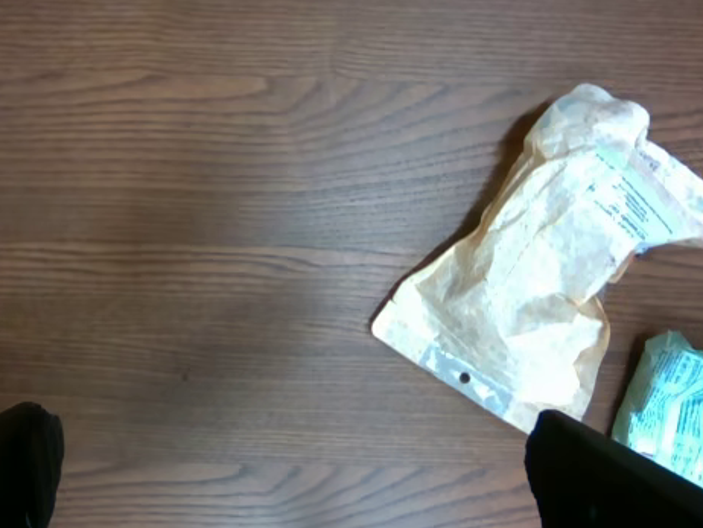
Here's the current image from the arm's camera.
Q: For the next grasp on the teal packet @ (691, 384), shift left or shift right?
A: right
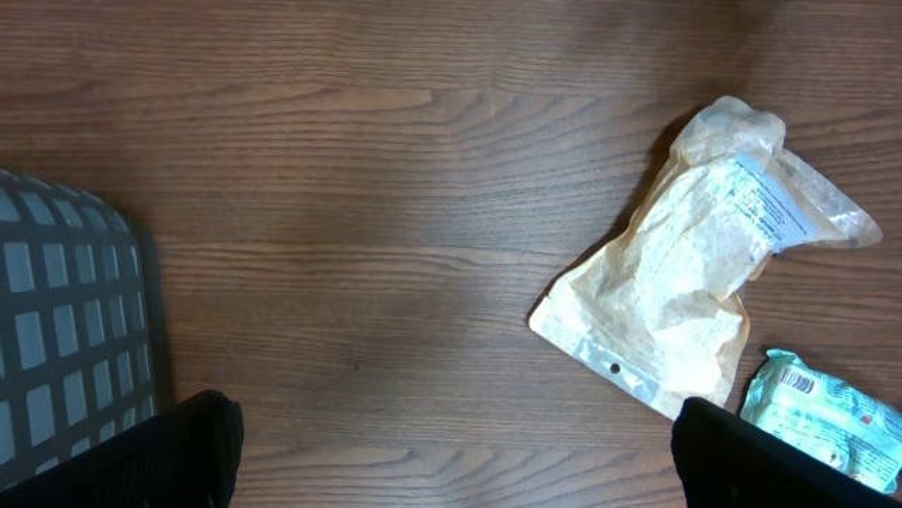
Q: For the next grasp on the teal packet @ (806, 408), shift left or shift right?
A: right
